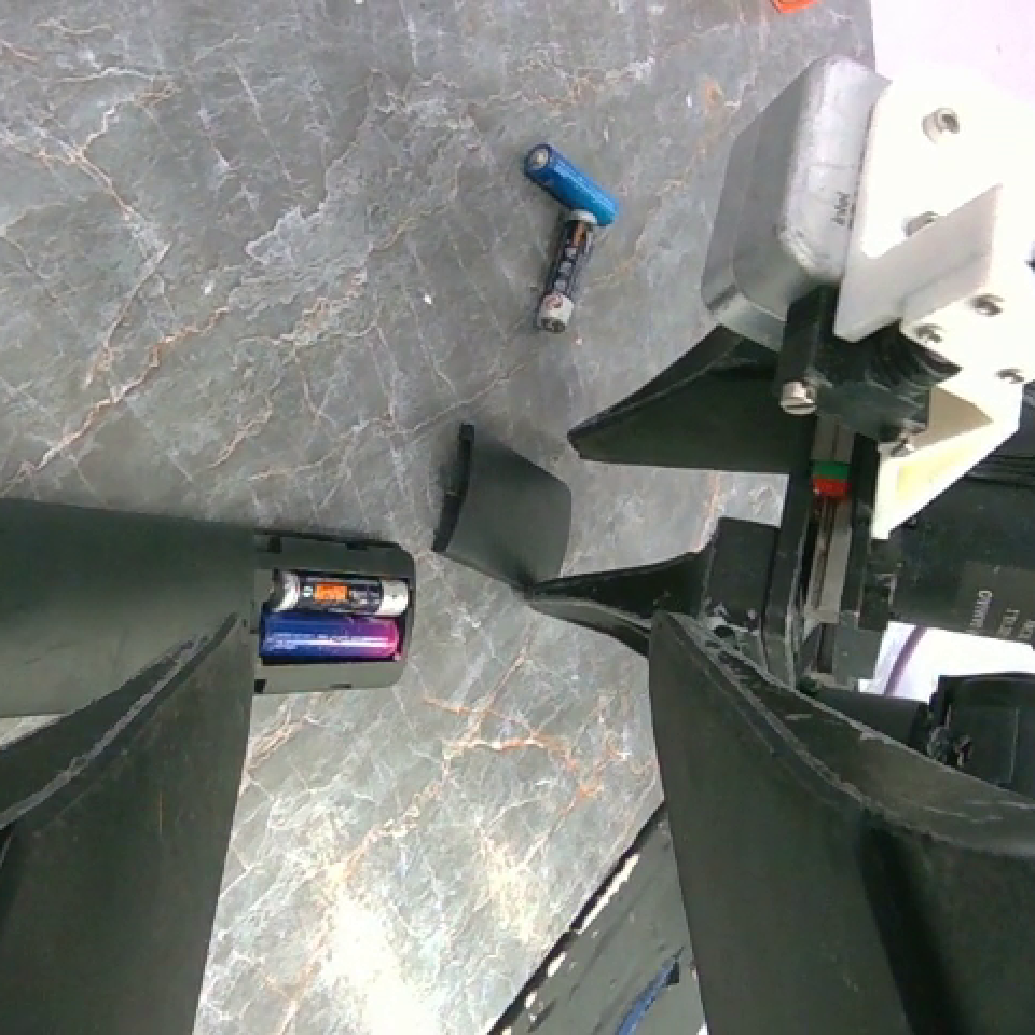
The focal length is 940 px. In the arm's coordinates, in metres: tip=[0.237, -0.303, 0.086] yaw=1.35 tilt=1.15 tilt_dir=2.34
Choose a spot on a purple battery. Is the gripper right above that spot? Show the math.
Purple battery: pixel (302, 635)
Where the gripper would land: (170, 607)
Error right in the image ≈ 0.026 m
Error up in the image ≈ -0.008 m
Image right, in the arm's axes = (cos(yaw), sin(yaw)) = (cos(1.35), sin(1.35)) = (0.219, 0.976)
Image up, in the arm's axes = (-sin(yaw), cos(yaw)) = (-0.976, 0.219)
Move = error right * image right + error up * image up = 0.026 * (0.219, 0.976) + (-0.008) * (-0.976, 0.219) = (0.014, 0.024) m
Target = tip + move = (0.237, -0.303) + (0.014, 0.024) = (0.251, -0.279) m
Distance to move = sqrt(0.014^2 + 0.024^2) = 0.028 m
Lined up (within 0.02 m)? 0.028 >= 0.02, so no
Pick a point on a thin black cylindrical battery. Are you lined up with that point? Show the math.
Thin black cylindrical battery: pixel (583, 225)
Where the gripper would land: (170, 607)
Error right in the image ≈ 0.146 m
Error up in the image ≈ 0.112 m
Image right, in the arm's axes = (cos(yaw), sin(yaw)) = (cos(1.35), sin(1.35)) = (0.219, 0.976)
Image up, in the arm's axes = (-sin(yaw), cos(yaw)) = (-0.976, 0.219)
Move = error right * image right + error up * image up = 0.146 * (0.219, 0.976) + 0.112 * (-0.976, 0.219) = (-0.077, 0.167) m
Target = tip + move = (0.237, -0.303) + (-0.077, 0.167) = (0.160, -0.136) m
Distance to move = sqrt((-0.077)^2 + 0.167^2) = 0.184 m
Lined up (within 0.02 m)? 0.184 >= 0.02, so no
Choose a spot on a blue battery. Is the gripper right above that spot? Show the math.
Blue battery: pixel (550, 171)
Where the gripper would land: (170, 607)
Error right in the image ≈ 0.127 m
Error up in the image ≈ 0.125 m
Image right, in the arm's axes = (cos(yaw), sin(yaw)) = (cos(1.35), sin(1.35)) = (0.219, 0.976)
Image up, in the arm's axes = (-sin(yaw), cos(yaw)) = (-0.976, 0.219)
Move = error right * image right + error up * image up = 0.127 * (0.219, 0.976) + 0.125 * (-0.976, 0.219) = (-0.094, 0.151) m
Target = tip + move = (0.237, -0.303) + (-0.094, 0.151) = (0.143, -0.152) m
Distance to move = sqrt((-0.094)^2 + 0.151^2) = 0.178 m
Lined up (within 0.02 m)? 0.178 >= 0.02, so no
